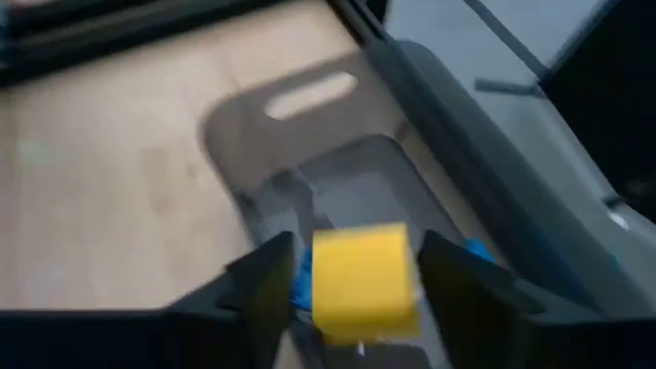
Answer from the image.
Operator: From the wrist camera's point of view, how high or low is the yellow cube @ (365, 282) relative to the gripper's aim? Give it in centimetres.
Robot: 0.4 centimeters down
